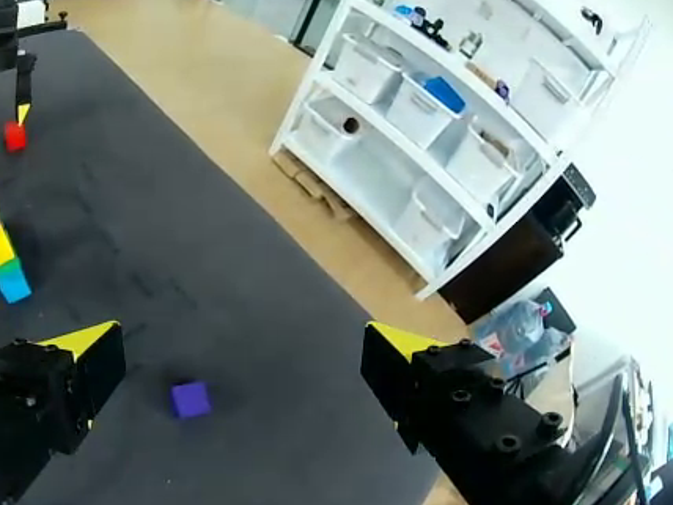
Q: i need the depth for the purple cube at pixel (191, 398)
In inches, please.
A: 10.2 inches
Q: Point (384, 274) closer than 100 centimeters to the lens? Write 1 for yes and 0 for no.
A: 0
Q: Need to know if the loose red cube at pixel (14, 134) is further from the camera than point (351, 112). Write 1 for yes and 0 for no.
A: 0
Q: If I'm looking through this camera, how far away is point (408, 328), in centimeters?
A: 152.6 centimeters
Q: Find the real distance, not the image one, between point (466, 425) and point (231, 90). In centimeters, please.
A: 222.7 centimeters
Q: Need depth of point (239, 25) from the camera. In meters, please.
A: 2.620 meters
